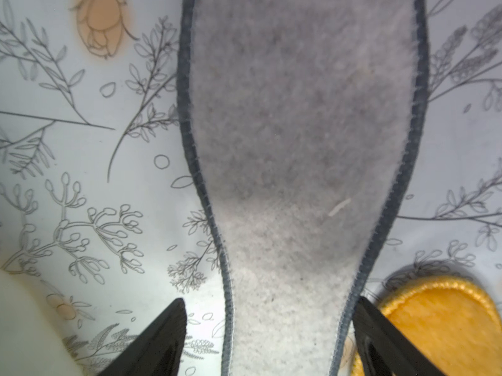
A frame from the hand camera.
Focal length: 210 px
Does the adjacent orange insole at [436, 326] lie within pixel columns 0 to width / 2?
no

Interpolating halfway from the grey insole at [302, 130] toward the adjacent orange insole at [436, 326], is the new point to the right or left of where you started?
right

